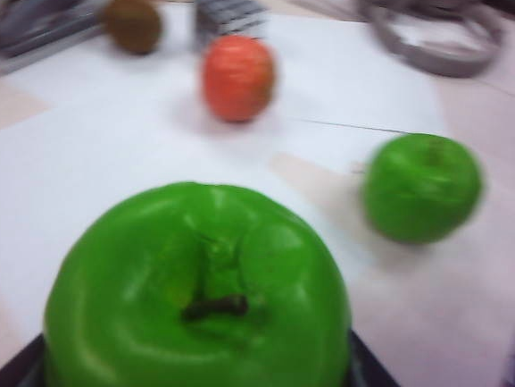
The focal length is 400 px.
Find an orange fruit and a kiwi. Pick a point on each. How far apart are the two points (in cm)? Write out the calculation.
Orange fruit: pixel (238, 76), depth ≈ 33.5 cm
Kiwi: pixel (131, 20), depth ≈ 41.8 cm
Offset across the image ≈ 13.4 cm
Depth offset = 41.8 − 33.5 = 8.3 cm
Distance = √(offset across the image² + depth offset²) = √(13.4² + 8.3²) = 15.8 cm
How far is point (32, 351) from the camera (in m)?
0.084
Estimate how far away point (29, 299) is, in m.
0.257
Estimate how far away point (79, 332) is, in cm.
7.9
